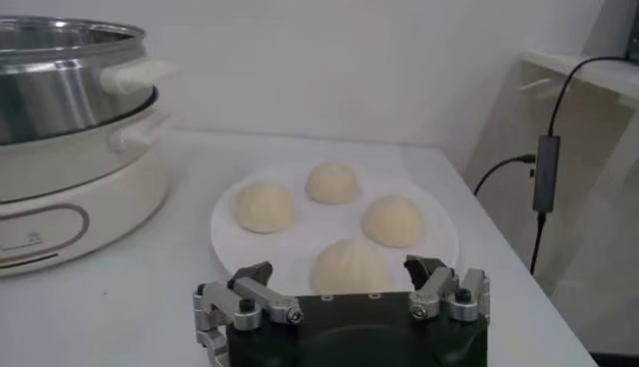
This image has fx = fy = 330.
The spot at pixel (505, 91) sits 0.67 metres from the camera.
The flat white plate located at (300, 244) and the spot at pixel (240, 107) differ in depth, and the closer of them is the flat white plate located at (300, 244).
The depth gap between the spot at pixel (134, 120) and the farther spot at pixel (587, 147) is 0.20 metres.
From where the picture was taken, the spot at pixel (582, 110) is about 0.55 metres away.
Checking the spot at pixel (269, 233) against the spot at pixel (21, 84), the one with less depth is the spot at pixel (21, 84).
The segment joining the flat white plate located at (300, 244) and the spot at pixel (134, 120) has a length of 0.24 metres.
